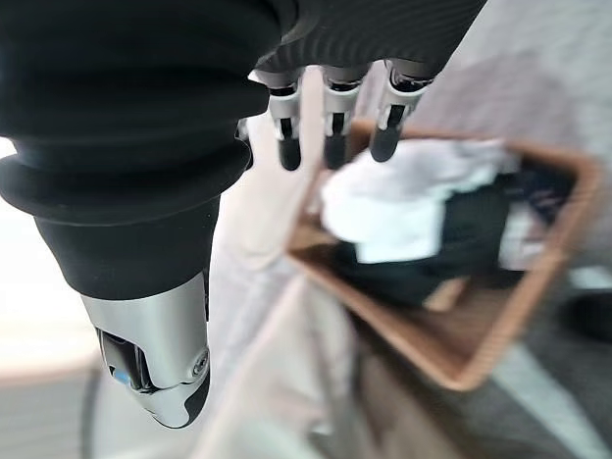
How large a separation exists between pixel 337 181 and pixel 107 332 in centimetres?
44.0

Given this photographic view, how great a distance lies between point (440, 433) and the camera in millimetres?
382

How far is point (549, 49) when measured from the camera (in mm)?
558

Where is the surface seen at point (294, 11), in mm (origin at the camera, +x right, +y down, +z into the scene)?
(-2, -47, 67)

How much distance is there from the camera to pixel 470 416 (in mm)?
536

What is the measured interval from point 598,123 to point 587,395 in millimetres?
411

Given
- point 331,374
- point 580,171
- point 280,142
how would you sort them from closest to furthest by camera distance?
point 280,142
point 580,171
point 331,374

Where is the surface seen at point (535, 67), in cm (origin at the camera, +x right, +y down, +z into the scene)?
(40.4, -28.6, 56.9)

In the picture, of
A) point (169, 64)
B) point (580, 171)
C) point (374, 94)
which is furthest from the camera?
point (374, 94)

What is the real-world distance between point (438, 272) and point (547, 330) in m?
0.229

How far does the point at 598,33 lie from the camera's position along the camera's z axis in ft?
1.684

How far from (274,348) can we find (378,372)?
0.159 metres

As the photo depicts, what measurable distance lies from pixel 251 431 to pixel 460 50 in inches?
31.42

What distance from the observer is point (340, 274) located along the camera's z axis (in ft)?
1.823

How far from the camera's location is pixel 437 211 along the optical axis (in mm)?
390

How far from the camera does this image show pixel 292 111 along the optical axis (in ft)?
0.463

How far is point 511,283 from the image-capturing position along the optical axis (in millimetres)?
412

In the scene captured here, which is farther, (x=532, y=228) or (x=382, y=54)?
(x=532, y=228)

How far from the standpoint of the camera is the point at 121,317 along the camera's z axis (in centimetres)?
5.9

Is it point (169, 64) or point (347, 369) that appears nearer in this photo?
point (169, 64)

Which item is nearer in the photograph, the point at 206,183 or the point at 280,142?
the point at 206,183

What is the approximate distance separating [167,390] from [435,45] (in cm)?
13.0

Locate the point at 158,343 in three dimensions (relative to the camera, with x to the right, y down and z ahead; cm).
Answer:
(-3.2, 2.5, 6.4)
